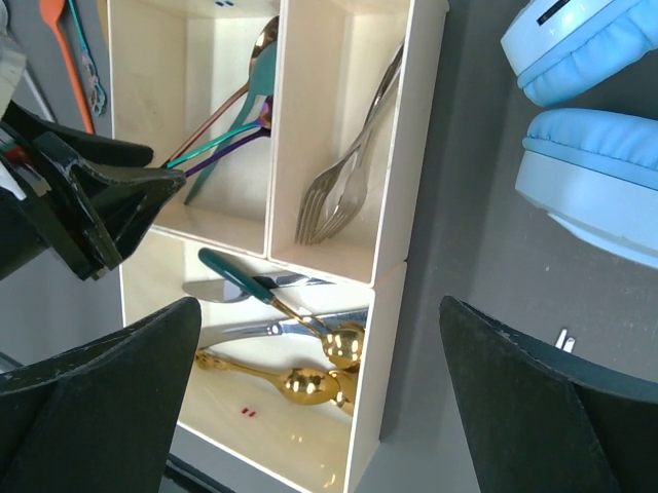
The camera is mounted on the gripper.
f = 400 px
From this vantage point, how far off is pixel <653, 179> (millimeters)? Depth: 146 millimeters.
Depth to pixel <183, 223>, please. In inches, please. Maybe 12.6 inches.
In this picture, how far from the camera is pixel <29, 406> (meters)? The camera is 0.064 meters from pixel <29, 406>.
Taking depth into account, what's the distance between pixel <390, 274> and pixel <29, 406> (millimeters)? About 210 millimeters.
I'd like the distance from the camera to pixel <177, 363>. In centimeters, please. It's about 12.6 centimeters away.
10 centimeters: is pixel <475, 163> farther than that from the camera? yes
